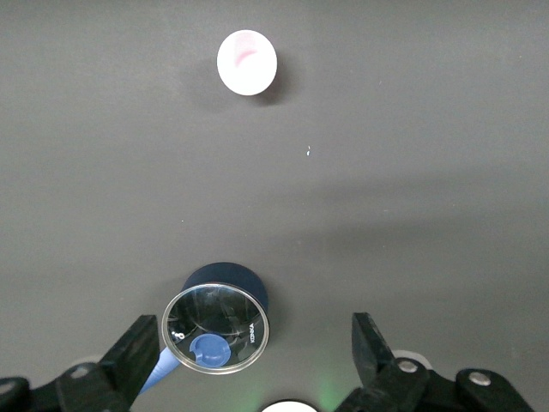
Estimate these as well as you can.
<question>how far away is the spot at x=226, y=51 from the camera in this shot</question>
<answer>The spot at x=226, y=51 sits about 41.7 cm away.</answer>
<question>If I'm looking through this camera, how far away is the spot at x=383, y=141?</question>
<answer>I'd estimate 52.6 cm.</answer>
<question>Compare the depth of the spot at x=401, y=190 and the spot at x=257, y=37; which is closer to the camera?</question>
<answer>Should be the spot at x=257, y=37.</answer>
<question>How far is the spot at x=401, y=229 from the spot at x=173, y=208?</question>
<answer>38.9 cm or so.</answer>
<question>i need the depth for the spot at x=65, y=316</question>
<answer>I'd say 62.3 cm.</answer>
